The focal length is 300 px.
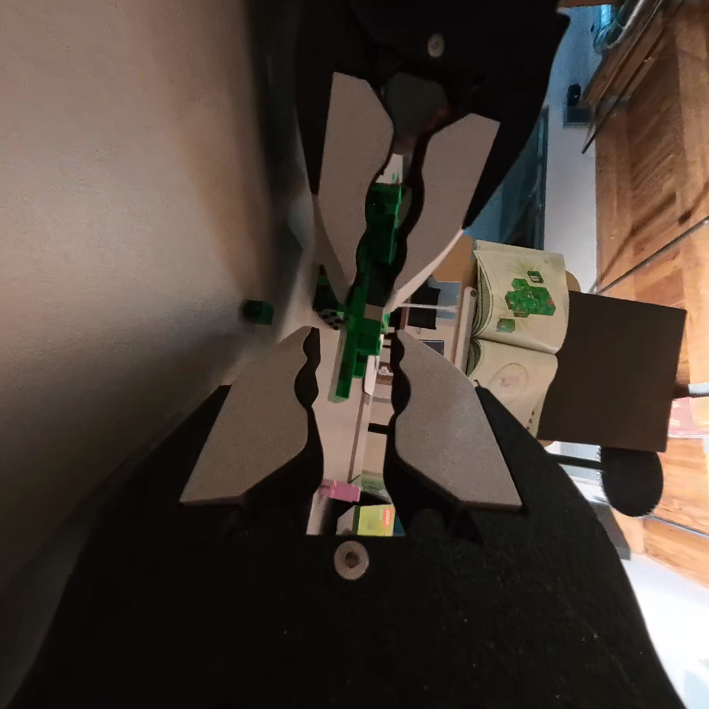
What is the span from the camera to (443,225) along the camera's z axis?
135mm

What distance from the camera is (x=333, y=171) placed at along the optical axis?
0.406ft

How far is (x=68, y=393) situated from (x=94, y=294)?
0.022 metres

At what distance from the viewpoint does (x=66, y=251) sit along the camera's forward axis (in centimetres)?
6.0

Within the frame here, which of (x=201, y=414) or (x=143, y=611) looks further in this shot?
(x=201, y=414)

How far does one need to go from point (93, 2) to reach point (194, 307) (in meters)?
0.067

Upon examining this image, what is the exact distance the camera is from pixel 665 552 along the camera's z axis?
2.813 meters

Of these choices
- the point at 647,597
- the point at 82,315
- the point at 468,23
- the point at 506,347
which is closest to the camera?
the point at 82,315

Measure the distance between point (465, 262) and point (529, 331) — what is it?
0.590 metres

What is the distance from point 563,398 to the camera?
561 mm

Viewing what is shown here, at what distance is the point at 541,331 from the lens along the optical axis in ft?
1.704

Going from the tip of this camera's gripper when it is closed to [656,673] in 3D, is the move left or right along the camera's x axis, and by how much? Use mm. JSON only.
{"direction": "right", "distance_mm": 42}

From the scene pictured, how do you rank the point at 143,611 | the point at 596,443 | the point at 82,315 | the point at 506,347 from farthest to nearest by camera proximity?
1. the point at 596,443
2. the point at 506,347
3. the point at 82,315
4. the point at 143,611

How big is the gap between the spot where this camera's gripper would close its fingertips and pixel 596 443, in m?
0.658

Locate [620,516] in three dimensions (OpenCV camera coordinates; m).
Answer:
(2.864, 1.747, 3.202)

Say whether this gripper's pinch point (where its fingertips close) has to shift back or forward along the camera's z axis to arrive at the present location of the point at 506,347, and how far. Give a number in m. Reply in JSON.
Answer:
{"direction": "forward", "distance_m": 0.372}

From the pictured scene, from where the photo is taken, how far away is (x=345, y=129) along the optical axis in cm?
11.7

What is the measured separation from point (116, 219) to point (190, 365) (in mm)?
46

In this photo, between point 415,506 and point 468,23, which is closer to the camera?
point 415,506

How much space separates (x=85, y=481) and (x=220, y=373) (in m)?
0.051

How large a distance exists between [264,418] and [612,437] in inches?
28.90

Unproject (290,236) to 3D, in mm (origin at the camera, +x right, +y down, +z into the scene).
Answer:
(-34, -63, 160)

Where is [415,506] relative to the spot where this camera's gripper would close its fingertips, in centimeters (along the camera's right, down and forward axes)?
(1.4, 4.6, -7.3)

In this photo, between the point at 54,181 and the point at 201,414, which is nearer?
the point at 54,181

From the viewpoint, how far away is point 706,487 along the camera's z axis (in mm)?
2542

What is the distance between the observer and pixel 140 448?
0.084 m

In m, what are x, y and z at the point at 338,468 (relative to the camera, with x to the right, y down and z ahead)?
(-0.021, 0.147, 0.384)
